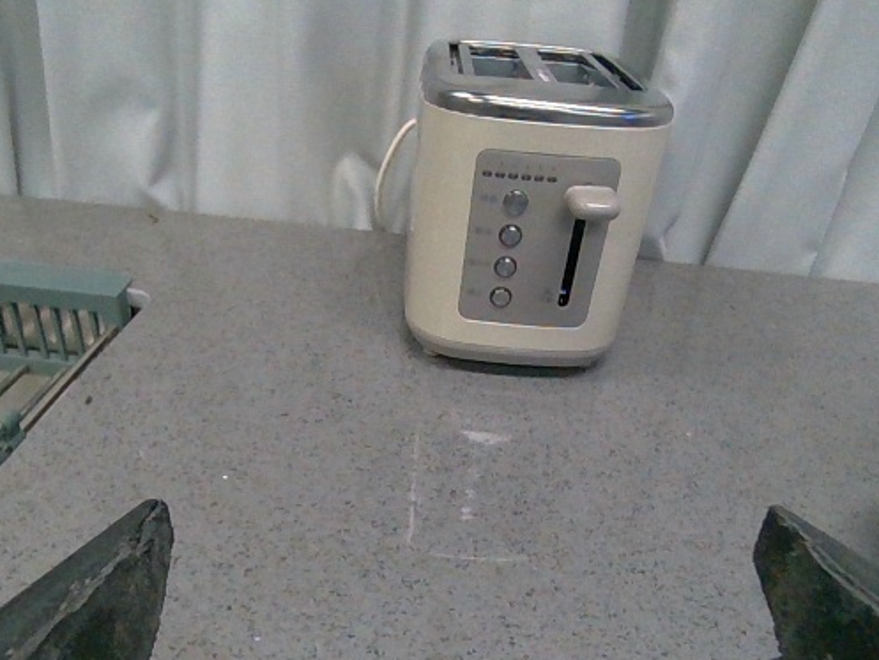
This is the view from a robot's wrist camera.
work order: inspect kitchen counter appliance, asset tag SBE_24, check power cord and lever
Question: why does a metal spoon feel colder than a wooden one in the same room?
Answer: metal conducts heat away from your hand faster than wood does.

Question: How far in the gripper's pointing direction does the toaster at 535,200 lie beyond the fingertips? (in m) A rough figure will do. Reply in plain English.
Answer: 0.34 m more.

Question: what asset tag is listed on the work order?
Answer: the asset tag listed is SBE_24.

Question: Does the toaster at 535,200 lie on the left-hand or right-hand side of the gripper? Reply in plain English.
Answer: Pretty sure it's right.

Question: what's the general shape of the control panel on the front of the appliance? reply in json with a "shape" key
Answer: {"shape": "rounded rectangle"}

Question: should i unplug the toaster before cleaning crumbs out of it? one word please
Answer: yes

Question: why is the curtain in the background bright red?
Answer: it's not red, it's pale whitish-blue

